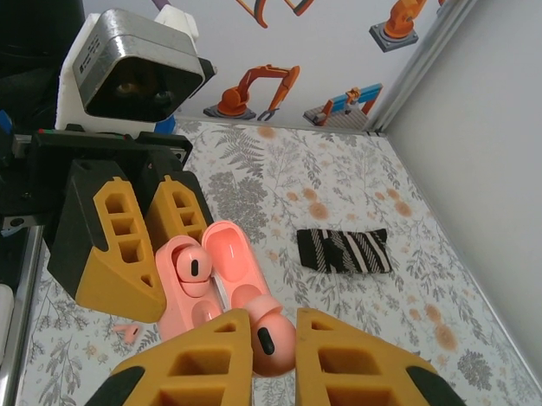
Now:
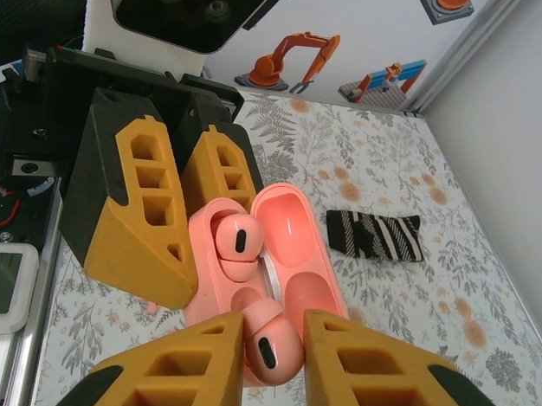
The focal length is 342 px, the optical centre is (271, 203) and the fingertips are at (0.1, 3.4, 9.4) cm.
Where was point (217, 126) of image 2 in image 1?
[171, 176]
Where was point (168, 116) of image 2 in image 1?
[130, 169]
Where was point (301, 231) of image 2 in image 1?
[240, 254]
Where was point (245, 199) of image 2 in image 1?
[198, 231]
